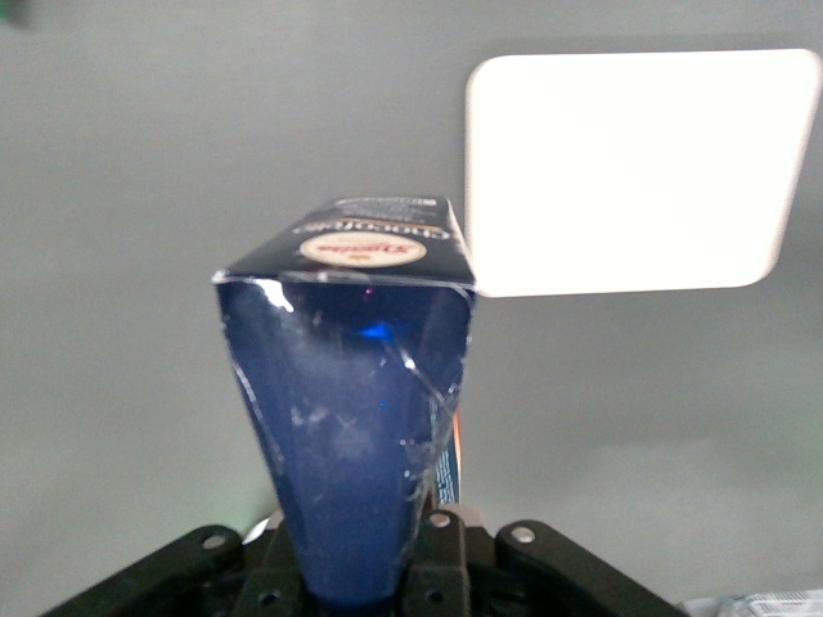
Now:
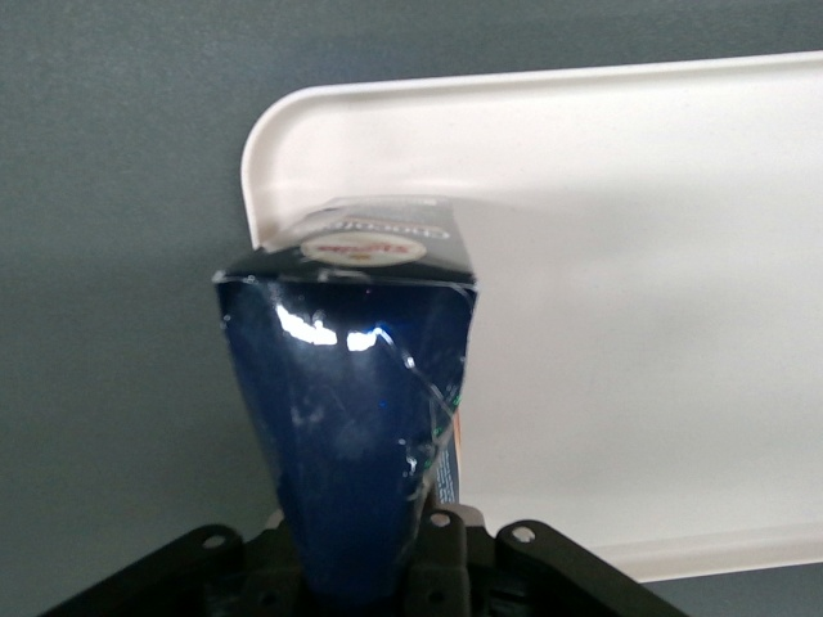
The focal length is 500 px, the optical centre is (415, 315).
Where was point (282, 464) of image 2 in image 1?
on the gripper
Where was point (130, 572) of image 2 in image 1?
on the gripper
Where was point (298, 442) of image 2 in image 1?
on the gripper
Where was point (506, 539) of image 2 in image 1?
on the gripper
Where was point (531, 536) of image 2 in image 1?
on the gripper
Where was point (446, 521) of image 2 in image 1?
on the gripper
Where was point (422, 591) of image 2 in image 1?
on the gripper
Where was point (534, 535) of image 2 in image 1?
on the gripper
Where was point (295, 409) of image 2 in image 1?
on the gripper
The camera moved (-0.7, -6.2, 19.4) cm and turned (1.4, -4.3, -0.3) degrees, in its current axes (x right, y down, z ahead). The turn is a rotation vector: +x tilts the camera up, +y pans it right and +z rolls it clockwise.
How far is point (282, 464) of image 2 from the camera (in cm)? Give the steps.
Same point in image 1: it moves with the camera, so can't triangulate
Estimated depth ≈ 8.2 cm
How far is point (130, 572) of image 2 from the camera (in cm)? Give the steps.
Same point in image 1: it moves with the camera, so can't triangulate
Estimated depth ≈ 9.8 cm
